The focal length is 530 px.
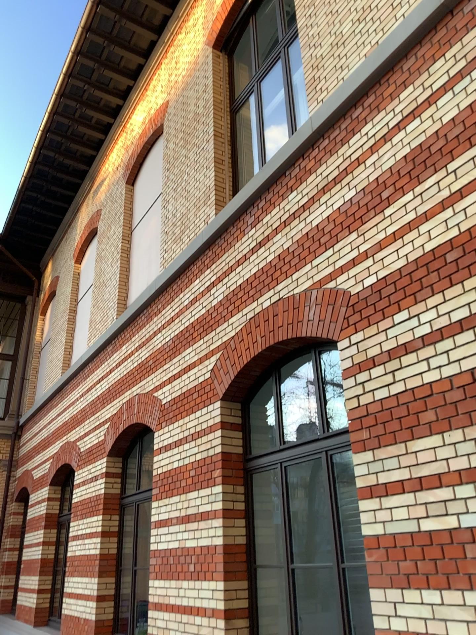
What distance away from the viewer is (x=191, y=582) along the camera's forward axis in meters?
4.63

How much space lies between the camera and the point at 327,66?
4.60 m

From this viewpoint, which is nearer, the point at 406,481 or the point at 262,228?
the point at 406,481

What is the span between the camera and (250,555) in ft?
15.2

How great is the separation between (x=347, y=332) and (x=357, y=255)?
56 cm

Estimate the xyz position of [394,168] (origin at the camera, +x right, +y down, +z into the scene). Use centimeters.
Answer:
(108, -98, 363)

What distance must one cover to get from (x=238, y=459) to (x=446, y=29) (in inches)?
149

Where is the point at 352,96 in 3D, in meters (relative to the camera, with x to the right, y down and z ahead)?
(0.92, -1.71, 4.20)

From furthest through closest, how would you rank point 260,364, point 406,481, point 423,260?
1. point 260,364
2. point 423,260
3. point 406,481

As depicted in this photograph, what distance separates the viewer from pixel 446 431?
9.39 feet

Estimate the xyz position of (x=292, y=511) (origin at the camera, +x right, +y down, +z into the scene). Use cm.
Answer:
(44, 160, 420)

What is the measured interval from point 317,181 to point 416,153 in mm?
1030

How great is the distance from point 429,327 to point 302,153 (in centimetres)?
218

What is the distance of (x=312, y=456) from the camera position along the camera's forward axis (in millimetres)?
4133

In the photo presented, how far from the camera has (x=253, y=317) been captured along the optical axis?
4.88 m

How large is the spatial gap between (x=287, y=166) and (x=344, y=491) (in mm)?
2818

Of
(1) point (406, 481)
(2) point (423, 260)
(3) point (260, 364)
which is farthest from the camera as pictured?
(3) point (260, 364)

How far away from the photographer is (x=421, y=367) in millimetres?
3094

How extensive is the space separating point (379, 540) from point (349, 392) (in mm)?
953

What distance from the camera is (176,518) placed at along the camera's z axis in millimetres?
4926

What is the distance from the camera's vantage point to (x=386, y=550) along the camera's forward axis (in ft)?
9.98
